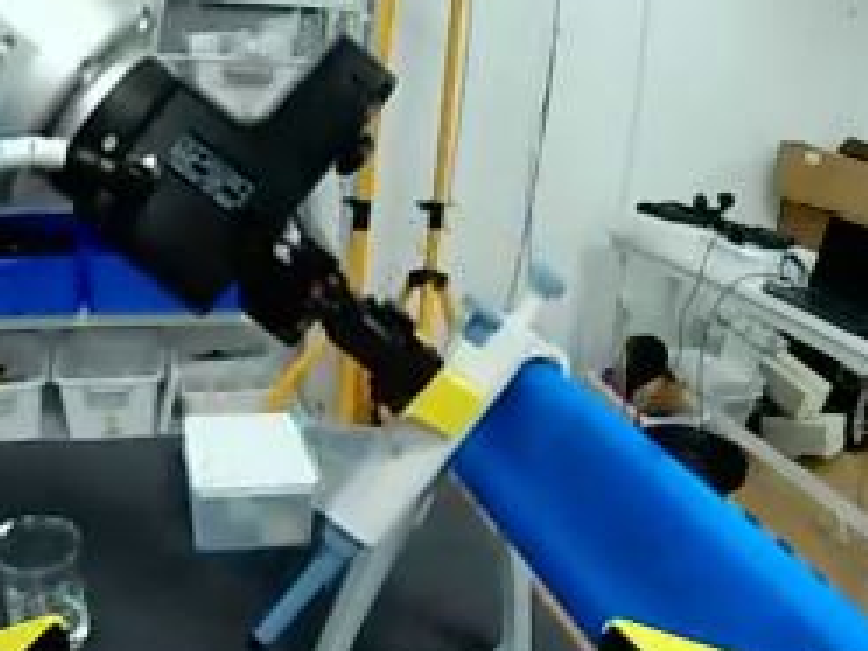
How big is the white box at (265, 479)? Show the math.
Actual span ≈ 10.3 cm
Endpoints: (190, 486), (315, 475)
Apparent span = √((315 − 190)² + (486 − 475)²) = 125 px
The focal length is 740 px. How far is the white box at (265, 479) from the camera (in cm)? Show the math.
Depth = focal length × actual span / apparent span = 740 × 10.3 / 125 = 61.0 cm
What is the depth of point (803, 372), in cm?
255.9
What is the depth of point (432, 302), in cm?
217.3
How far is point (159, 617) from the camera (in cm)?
52.0
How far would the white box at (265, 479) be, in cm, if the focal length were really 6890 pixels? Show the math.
Depth = focal length × actual span / apparent span = 6890 × 10.3 / 125 = 567.7 cm
